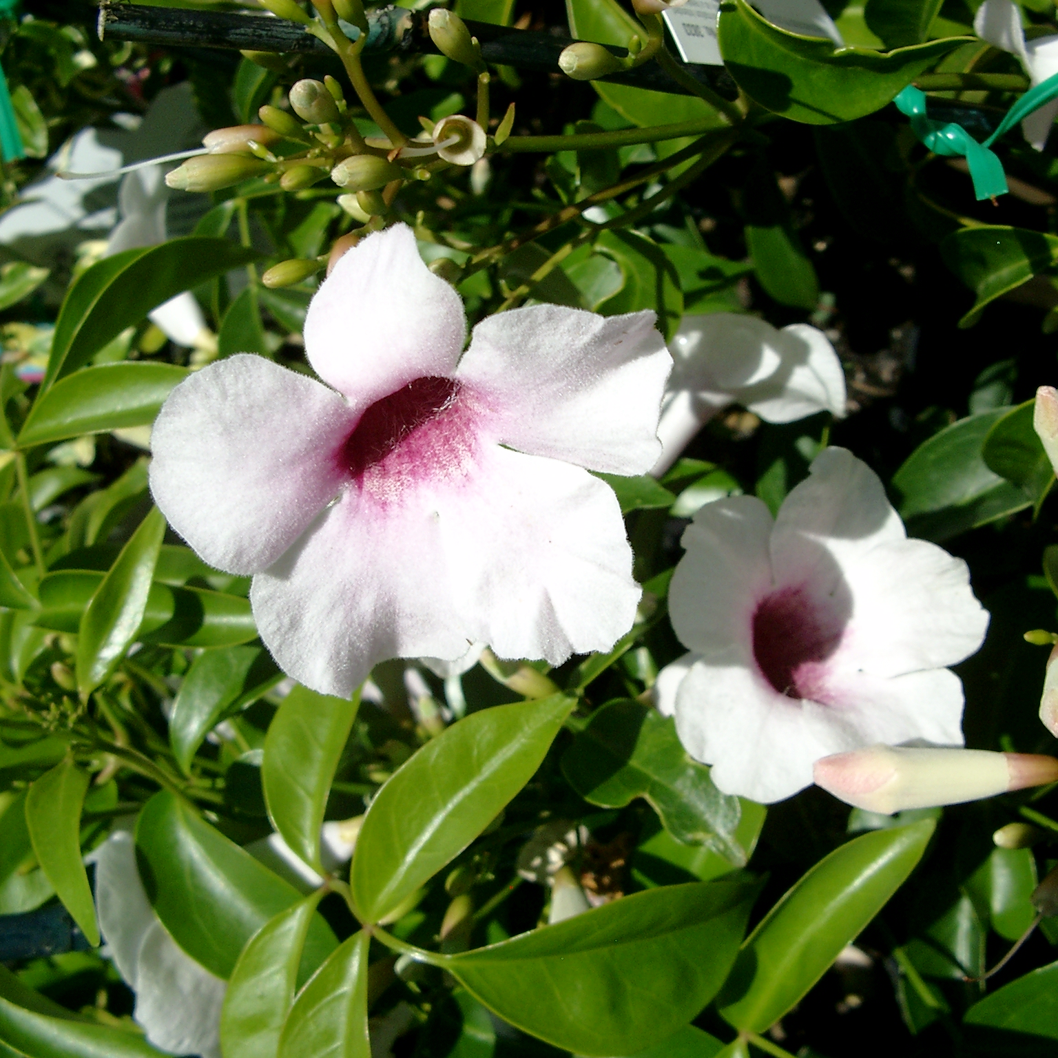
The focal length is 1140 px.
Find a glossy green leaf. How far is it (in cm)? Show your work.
Position in the image: (448, 799)
Edge pixels: (353, 892), (556, 694)
Size in pixels = √((556 - 353)² + (892 - 694)²) = 284 px
Real size ≈ 4.0 cm
Depth = focal length × real size / size in pixels = 1140 × 4.0 / 284 = 16.1 cm
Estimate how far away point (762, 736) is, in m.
0.162
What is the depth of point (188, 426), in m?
0.131
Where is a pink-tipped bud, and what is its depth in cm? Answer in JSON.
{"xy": [929, 775], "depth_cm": 13.6}
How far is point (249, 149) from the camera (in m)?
0.144
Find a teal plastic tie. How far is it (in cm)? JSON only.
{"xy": [980, 151], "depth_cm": 14.3}
